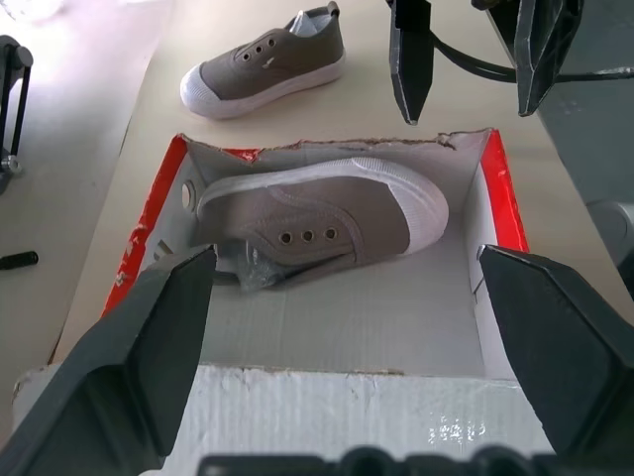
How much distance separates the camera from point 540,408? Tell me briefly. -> Approximately 77 mm.
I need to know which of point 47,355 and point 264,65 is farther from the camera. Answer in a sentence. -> It would be point 264,65.
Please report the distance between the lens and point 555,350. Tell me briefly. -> Looks like 73 mm.
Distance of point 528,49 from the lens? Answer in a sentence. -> That's 160 mm.
